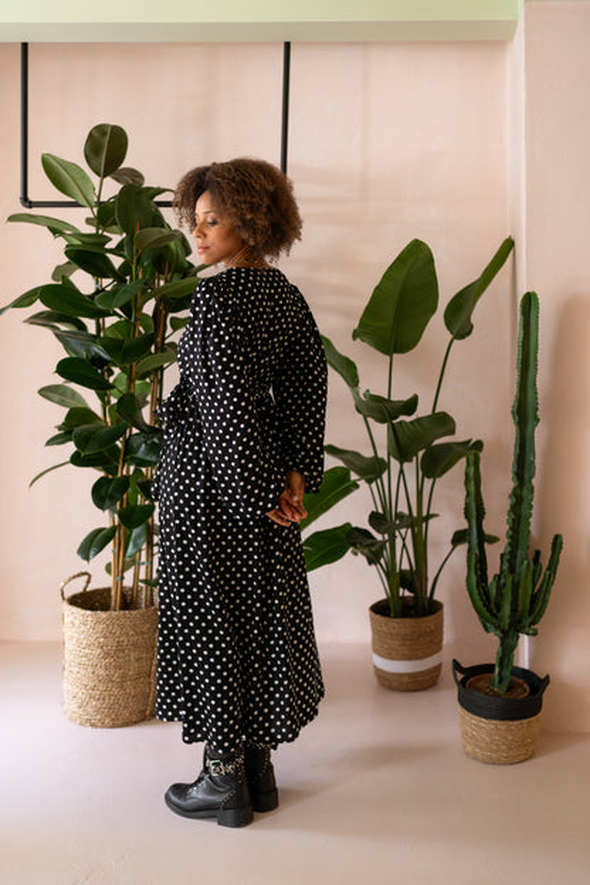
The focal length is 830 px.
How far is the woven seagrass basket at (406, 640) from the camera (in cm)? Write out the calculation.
Endpoints: (385, 599), (385, 689)
Physical size ≈ 29.2 cm
Apparent size = 689 − 599 = 90 px
Depth = focal length × physical size / apparent size = 830 × 29.2 / 90 = 269.3 cm
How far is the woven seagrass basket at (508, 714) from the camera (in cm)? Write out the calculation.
Endpoints: (492, 664), (492, 765)
Physical size ≈ 26.8 cm
Apparent size = 765 − 664 = 101 px
Depth = focal length × physical size / apparent size = 830 × 26.8 / 101 = 220.2 cm
